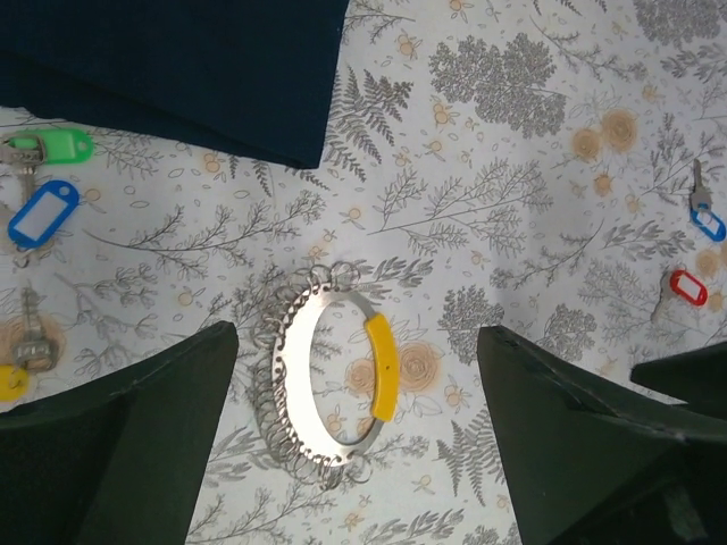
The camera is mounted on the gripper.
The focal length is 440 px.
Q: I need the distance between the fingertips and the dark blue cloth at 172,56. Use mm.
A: roughly 237 mm
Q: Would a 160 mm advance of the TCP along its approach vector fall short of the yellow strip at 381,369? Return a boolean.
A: false
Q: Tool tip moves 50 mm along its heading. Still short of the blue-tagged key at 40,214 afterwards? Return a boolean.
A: true
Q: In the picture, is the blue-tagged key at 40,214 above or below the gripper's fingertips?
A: above
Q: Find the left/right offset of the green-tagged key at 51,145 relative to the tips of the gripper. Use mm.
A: 197 mm to the left
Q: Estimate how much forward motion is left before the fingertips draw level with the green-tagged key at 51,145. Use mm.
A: roughly 163 mm
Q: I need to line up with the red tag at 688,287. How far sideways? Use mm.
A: 314 mm to the right
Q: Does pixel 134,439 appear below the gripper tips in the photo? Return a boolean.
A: true
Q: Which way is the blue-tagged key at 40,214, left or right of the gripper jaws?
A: left
